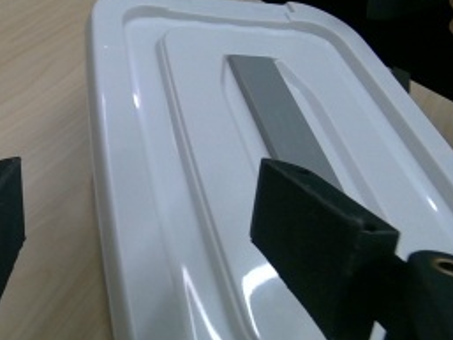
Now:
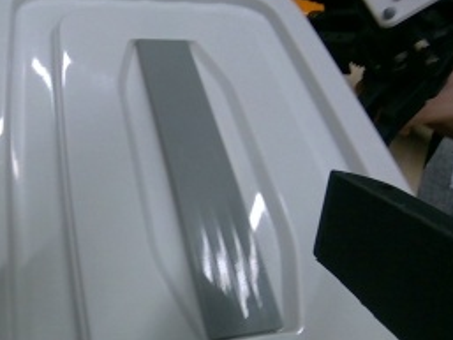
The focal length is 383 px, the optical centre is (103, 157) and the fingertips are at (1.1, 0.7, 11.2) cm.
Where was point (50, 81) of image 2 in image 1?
[161, 84]
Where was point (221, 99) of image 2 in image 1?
[307, 106]
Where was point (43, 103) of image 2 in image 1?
[158, 98]
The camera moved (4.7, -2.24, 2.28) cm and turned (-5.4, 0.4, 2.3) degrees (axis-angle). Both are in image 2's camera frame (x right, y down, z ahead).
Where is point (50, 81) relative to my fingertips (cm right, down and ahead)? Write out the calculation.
In image 1: (161, 84)
Lens distortion: small
Corrected for the turn = (161, 84) rotated by (5.4, -0.4, -2.3) degrees = (156, 44)
Shift in x = 156 − 50 = 106 px
Pixels from centre = 156 − 103 = 53 px
Depth = (focal length × move right − pixels from centre × move ahead) ÷ shift = (383 × 4.7 − 53 × 2.28) ÷ 106 = (1800.1 − 120.84) ÷ 106 = 1679.26 ÷ 106 = 15.8 cm
Right of the camera = (x − centre x) × depth ÷ focal length = (50 − 103) × 15.8 ÷ 383 = -2.2 cm
Down from the camera = (y − centre y) × depth ÷ focal length = (81 − 157) × 15.8 ÷ 383 = -3.1 cm
Offset = (right, down, depth) − fingertips = (-2.2, -3.1, 15.8) − (1.1, 0.7, 11.2) = (-3.3, -3.8, 4.6) cm
Between the fingers? no
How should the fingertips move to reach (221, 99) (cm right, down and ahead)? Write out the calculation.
In image 1: (307, 106)
Lens distortion: small
Corrected for the turn = (307, 106) rotated by (5.4, -0.4, -2.3) degrees = (304, 61)
Shift in x = 304 − 221 = 83 px
Pixels from centre = 304 − 103 = 201 px
Depth = (focal length × move right − pixels from centre × move ahead) ÷ shift = (383 × 4.7 − 201 × 2.28) ÷ 83 = (1800.1 − 458.28) ÷ 83 = 1341.82 ÷ 83 = 16.2 cm
Right of the camera = (x − centre x) × depth ÷ focal length = (221 − 103) × 16.2 ÷ 383 = 5.0 cm
Down from the camera = (y − centre y) × depth ÷ focal length = (99 − 157) × 16.2 ÷ 383 = -2.5 cm
Offset = (right, down, depth) − fingertips = (5.0, -2.5, 16.2) − (1.1, 0.7, 11.2) = (3.9, -3.2, 5.0) cm
Between the fingers? no
